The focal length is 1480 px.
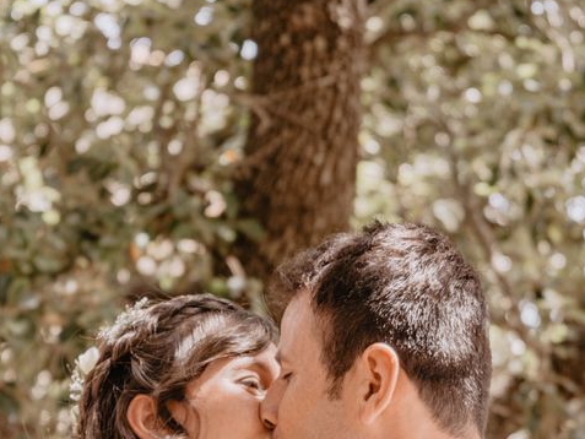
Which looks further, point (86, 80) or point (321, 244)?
point (86, 80)

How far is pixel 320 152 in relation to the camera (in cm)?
452

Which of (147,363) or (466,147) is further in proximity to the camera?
(466,147)

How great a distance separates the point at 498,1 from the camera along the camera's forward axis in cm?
515

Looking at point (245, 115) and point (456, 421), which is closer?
point (456, 421)

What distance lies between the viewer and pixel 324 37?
454cm

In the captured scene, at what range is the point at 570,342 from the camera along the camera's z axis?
16.7ft

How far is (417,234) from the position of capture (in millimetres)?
2618

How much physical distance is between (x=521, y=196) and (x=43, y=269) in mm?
1635

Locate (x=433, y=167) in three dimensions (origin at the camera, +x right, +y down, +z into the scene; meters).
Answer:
(0.53, -0.20, 5.59)

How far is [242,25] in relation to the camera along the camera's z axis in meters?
4.78

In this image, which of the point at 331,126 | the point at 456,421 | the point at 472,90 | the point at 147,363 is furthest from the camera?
the point at 472,90

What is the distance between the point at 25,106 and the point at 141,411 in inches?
74.5

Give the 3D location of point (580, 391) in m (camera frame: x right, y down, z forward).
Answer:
(0.98, 0.59, 5.03)

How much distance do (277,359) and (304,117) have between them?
1.89 m

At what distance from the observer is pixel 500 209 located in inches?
208

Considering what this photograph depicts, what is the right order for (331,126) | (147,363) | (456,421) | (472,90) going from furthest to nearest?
(472,90), (331,126), (147,363), (456,421)

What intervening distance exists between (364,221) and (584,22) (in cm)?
107

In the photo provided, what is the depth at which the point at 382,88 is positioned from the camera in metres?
5.35

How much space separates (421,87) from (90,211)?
1.46 metres

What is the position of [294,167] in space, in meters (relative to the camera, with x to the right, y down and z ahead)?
(0.01, -0.16, 4.56)

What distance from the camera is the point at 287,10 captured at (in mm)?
4580

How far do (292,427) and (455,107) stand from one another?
2949 mm
